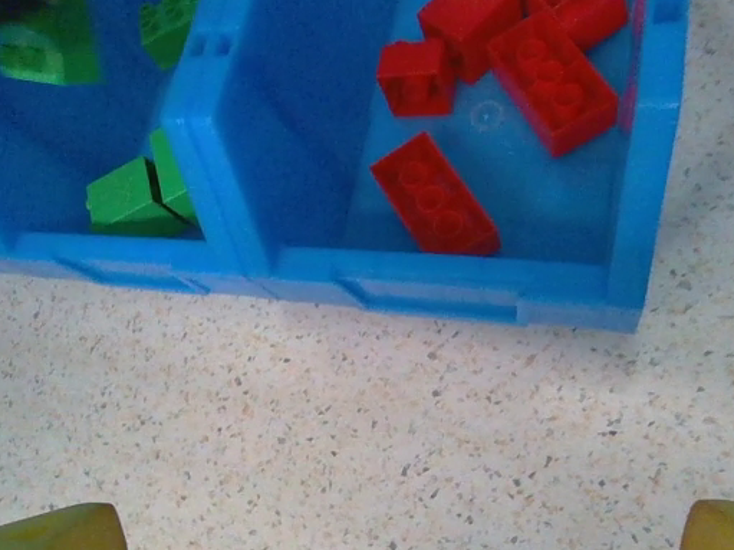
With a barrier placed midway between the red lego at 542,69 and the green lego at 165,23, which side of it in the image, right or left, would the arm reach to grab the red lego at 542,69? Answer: right
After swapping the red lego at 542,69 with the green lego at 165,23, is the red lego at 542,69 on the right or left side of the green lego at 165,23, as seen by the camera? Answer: left
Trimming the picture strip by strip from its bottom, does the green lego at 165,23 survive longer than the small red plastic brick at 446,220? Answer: yes
